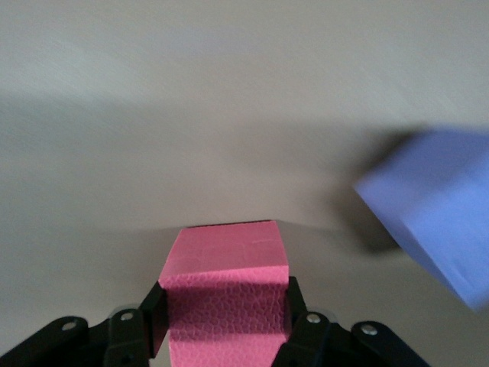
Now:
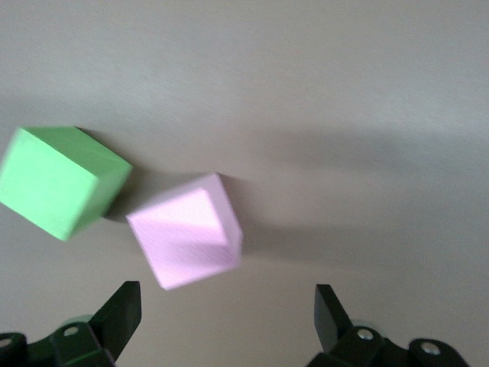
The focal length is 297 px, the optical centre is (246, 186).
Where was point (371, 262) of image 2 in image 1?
[33, 220]
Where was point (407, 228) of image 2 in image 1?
[68, 168]
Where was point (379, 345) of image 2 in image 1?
on the gripper
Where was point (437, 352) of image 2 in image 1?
on the gripper
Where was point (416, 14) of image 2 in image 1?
out of view
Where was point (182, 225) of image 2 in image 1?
out of view
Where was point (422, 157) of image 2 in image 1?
[57, 56]
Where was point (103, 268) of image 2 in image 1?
out of view
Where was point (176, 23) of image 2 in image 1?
out of view
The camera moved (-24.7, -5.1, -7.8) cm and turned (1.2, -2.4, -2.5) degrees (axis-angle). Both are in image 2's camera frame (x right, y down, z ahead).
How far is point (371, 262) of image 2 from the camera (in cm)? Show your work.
In image 1: (33, 220)
Lens distortion: small
With the camera's turn undone = (33, 220) rotated by (-1.2, 2.4, 2.5) degrees = (49, 216)
Shift in x = 49 − 371 = -322 px
Pixels from centre = 49 − 246 = -197 px
Depth = (focal length × move right − pixels from centre × move ahead) ÷ shift = (297 × (-24.7) − (-197) × (-7.8)) ÷ (-322) = (-7335.9 − 1536.6) ÷ (-322) = -8872.5 ÷ (-322) = 27.6 cm
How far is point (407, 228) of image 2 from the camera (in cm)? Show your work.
In image 1: (68, 168)
Lens distortion: small
With the camera's turn undone = (68, 168) rotated by (-1.2, 2.4, 2.5) degrees = (86, 167)
Shift in x = 86 − 407 = -321 px
Pixels from centre = 86 − 246 = -160 px
Depth = (focal length × move right − pixels from centre × move ahead) ÷ shift = (297 × (-24.7) − (-160) × (-7.8)) ÷ (-321) = (-7335.9 − 1248) ÷ (-321) = -8583.9 ÷ (-321) = 26.7 cm
